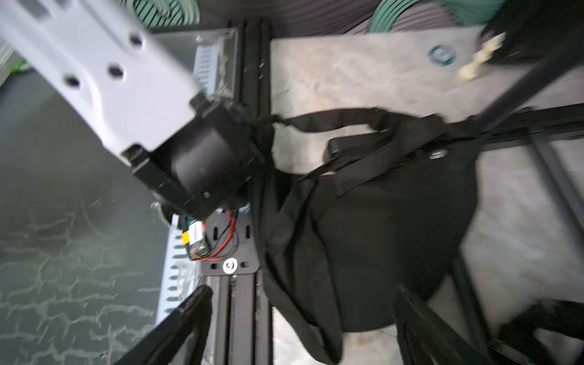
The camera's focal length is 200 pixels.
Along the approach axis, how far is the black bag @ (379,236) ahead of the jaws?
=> approx. 5.0 inches
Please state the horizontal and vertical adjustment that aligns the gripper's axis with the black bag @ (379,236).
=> 3.7 inches right, 2.9 inches down
